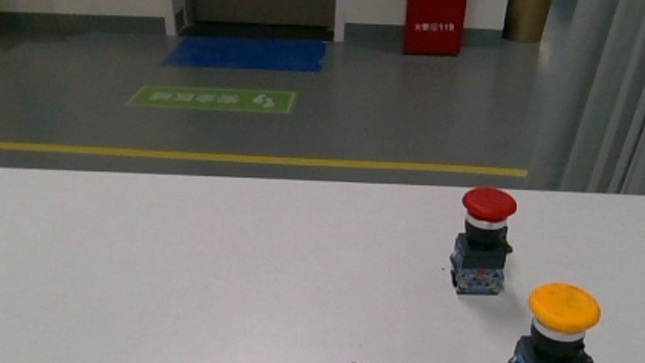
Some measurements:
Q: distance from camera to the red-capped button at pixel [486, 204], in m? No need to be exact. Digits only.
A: 0.43
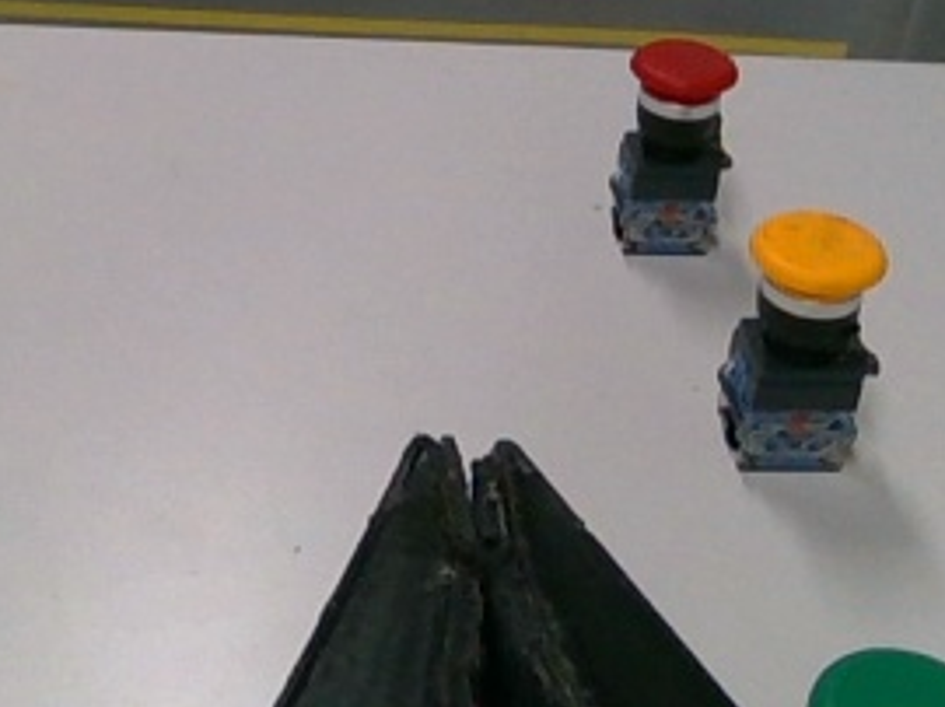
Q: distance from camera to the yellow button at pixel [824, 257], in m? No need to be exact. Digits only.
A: 0.39
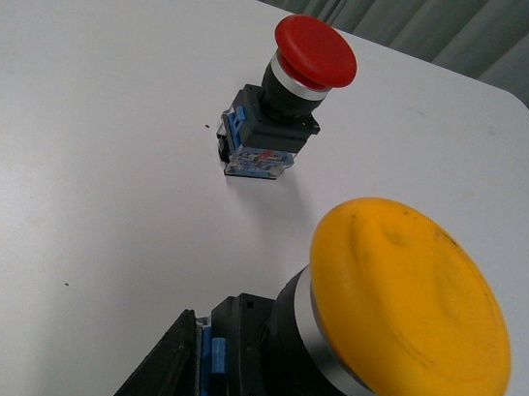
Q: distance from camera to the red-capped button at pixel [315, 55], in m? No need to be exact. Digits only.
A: 0.15
